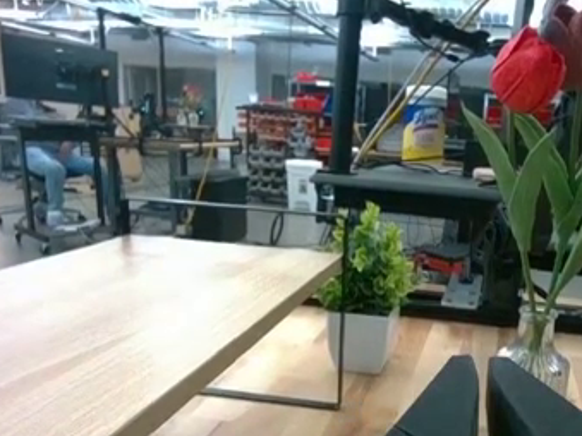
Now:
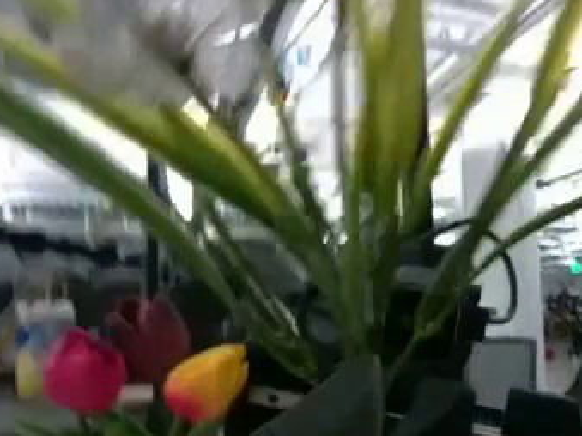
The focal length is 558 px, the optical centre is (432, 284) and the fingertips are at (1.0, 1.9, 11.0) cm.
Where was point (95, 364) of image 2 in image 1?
[545, 60]
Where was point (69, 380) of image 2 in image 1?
[519, 74]
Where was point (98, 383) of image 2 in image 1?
[543, 82]
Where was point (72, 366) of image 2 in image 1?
[524, 60]
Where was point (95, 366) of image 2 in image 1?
[544, 62]
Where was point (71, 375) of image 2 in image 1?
[522, 69]
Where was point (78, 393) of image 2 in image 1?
[525, 89]
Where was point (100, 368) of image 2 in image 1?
[548, 65]
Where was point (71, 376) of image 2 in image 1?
[521, 70]
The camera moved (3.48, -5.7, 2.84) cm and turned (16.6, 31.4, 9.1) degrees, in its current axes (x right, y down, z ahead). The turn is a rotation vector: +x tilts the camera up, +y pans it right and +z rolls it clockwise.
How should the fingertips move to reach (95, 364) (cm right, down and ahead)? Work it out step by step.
Match in image 1: (545, 60)
Lens distortion: small
Without the rotation = (545, 60) rotated by (-16.6, -31.4, -9.1) degrees = (207, 239)
Shift in y = 239 - 364 = -125 px
Pixels from centre = 239 - 284 = -45 px
Depth = (focal length * move down - pixels from centre * move ahead) / shift = (558 * (-5.7) - (-45) * 2.84) / (-125) = (-3180.6 - (-127.8)) / (-125) = -3052.8 / (-125) = 24.4 cm
Right of the camera ≈ -14.9 cm
Down from the camera ≈ 3.6 cm
From the fingertips = (right, down, depth) - fingertips = (-14.9, 3.6, 24.4) - (1.0, 1.9, 11.0) = (-15.9, 1.7, 13.4) cm
Would the fingertips close on that exact spot? no
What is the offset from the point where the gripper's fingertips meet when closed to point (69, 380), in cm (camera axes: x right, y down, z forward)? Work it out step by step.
Match in image 1: (519, 74)
Lens distortion: small
Without the rotation = (519, 74) rotated by (-16.6, -31.4, -9.1) degrees = (181, 253)
Shift in y = 253 - 380 = -127 px
Pixels from centre = 253 - 284 = -31 px
Depth = (focal length * move down - pixels from centre * move ahead) / shift = (558 * (-5.7) - (-31) * 2.84) / (-127) = (-3180.6 - (-88.04)) / (-127) = -3092.56 / (-127) = 24.4 cm
Right of the camera ≈ -16.1 cm
Down from the camera ≈ 4.2 cm
From the fingertips = (right, down, depth) - fingertips = (-16.1, 4.2, 24.4) - (1.0, 1.9, 11.0) = (-17.1, 2.3, 13.4) cm
Would the fingertips close on that exact spot? no
